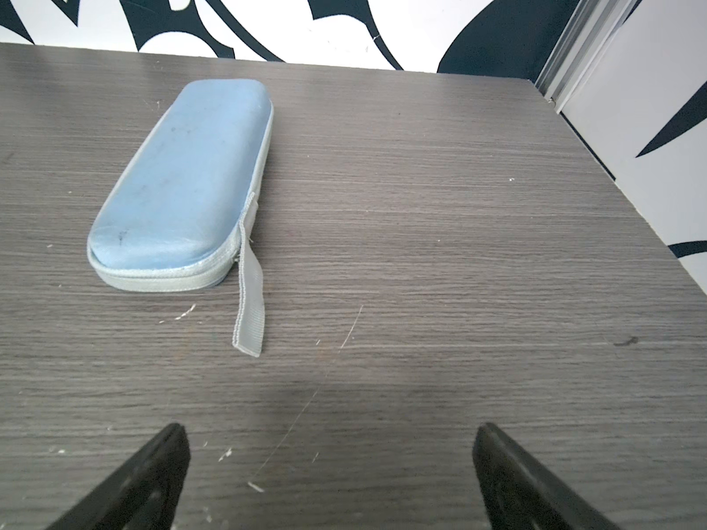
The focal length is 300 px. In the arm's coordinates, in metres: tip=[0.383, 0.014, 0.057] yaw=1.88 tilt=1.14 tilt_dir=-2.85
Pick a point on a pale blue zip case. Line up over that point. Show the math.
Pale blue zip case: pixel (167, 240)
Spot straight below the gripper: (326, 460)
Offset right in the image ≈ -0.079 m
Offset up in the image ≈ 0.082 m
Image right, in the arm's axes = (cos(yaw), sin(yaw)) = (cos(1.88), sin(1.88)) = (-0.304, 0.953)
Image up, in the arm's axes = (-sin(yaw), cos(yaw)) = (-0.953, -0.304)
Move = offset right × image right + offset up × image up = -0.079 × (-0.304, 0.953) + 0.082 × (-0.953, -0.304) = (-0.054, -0.100) m
New position = tip + move = (0.383, 0.014) + (-0.054, -0.100) = (0.329, -0.086) m
Length of the move = √((-0.054)² + (-0.100)²) = 0.114 m
Lined up to begin with (within 0.02 m)? 0.114 ≥ 0.02, so no
